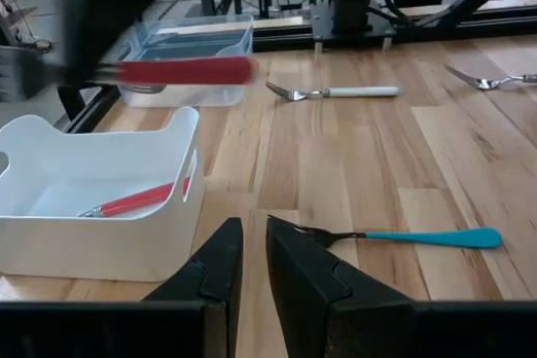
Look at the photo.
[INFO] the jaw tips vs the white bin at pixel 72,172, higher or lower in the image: lower
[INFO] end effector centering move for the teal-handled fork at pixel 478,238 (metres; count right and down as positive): [0.18, 0.08]
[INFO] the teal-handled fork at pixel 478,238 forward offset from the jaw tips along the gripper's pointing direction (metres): 0.12
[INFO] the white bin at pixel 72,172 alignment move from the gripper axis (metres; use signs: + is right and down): [-0.18, 0.07]
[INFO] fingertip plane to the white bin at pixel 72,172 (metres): 0.25
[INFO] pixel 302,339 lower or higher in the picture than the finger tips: lower
